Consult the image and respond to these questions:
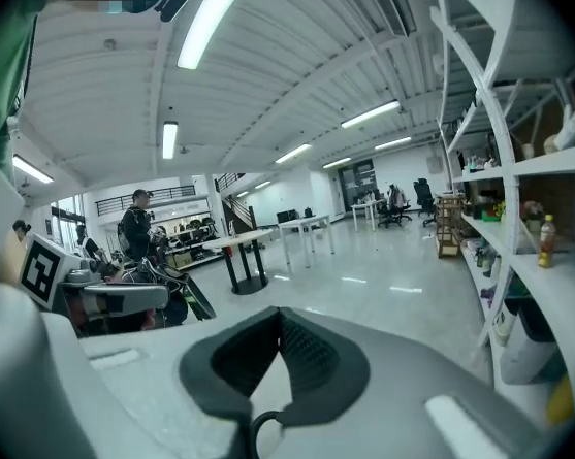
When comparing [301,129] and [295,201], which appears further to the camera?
[295,201]

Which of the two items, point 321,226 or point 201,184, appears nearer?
point 201,184

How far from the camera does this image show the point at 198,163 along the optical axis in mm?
3873

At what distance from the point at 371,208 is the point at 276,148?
3143mm

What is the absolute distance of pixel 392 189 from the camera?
3779 mm

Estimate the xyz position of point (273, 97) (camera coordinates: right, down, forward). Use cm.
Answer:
(-21.7, -221.1, 213.4)

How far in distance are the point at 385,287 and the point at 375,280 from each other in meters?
0.19

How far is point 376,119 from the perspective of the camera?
320.1cm

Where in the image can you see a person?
[138,225]

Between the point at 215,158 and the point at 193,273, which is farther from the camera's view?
the point at 215,158

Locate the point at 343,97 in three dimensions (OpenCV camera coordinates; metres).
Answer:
(1.086, -2.507, 2.360)

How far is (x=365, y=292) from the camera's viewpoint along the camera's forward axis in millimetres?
1493

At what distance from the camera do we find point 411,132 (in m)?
3.63

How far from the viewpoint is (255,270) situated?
9.249 feet

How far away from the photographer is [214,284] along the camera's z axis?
2474 mm

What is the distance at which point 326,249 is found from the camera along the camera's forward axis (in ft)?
10.84

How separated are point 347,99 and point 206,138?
2995 mm

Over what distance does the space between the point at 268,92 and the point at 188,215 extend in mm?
3391
